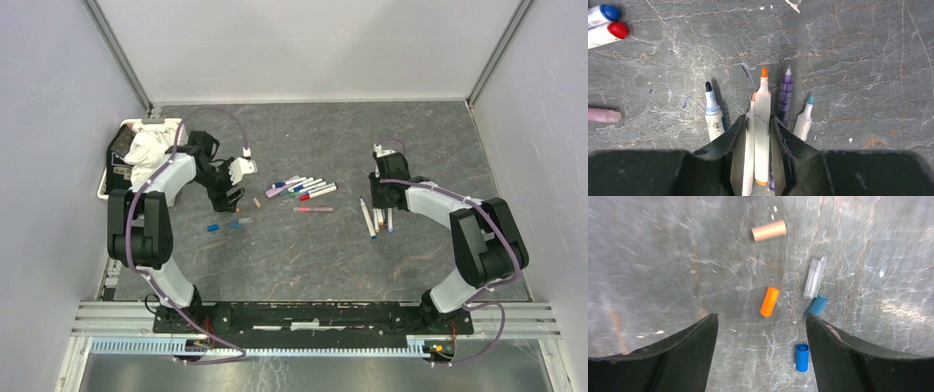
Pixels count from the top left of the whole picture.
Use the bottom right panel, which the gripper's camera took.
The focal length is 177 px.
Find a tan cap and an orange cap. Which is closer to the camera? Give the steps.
Tan cap: pixel (769, 230), depth ≈ 16.2 cm
Orange cap: pixel (769, 302), depth ≈ 18.7 cm
Compare the depths: 16.2 < 18.7
Closer: tan cap
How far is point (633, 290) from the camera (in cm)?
18.6
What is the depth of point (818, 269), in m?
0.178
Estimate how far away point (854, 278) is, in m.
0.189
